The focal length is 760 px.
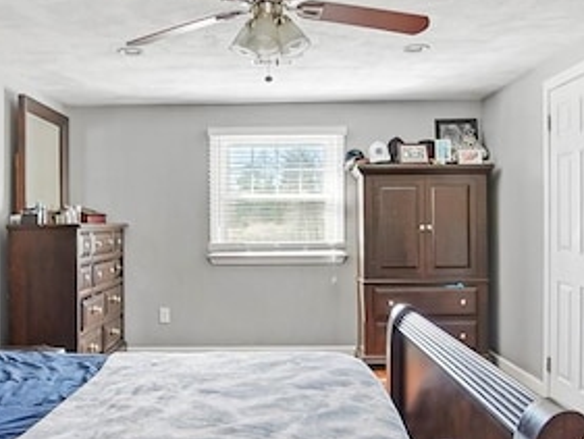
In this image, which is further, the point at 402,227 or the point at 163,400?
the point at 402,227

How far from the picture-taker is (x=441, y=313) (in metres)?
5.83

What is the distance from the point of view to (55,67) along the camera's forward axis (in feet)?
16.3

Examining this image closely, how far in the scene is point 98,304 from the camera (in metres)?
5.27

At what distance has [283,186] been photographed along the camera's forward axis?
6505mm

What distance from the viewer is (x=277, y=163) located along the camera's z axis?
21.4 ft

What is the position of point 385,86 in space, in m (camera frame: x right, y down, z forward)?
(0.69, -0.98, 5.79)

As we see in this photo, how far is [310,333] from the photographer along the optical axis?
6478 mm

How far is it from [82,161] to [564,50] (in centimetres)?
391

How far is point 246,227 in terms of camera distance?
6.51m

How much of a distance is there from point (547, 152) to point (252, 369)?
118 inches

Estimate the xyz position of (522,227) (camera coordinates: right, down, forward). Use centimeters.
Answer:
(165, 7, 550)

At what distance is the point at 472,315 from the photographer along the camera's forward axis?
585cm

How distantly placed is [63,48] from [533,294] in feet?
11.3

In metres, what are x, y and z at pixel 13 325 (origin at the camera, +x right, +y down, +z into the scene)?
(-1.81, 0.69, 4.84)

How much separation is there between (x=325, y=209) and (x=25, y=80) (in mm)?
2588

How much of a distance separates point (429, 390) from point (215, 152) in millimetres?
4381

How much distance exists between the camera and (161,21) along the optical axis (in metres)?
3.92

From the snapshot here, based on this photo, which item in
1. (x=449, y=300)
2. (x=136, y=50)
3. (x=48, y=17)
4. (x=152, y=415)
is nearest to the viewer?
(x=152, y=415)

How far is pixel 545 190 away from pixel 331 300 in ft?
7.01

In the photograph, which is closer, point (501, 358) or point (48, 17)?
point (48, 17)

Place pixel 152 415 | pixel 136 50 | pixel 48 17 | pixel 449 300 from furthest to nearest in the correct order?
pixel 449 300 → pixel 136 50 → pixel 48 17 → pixel 152 415
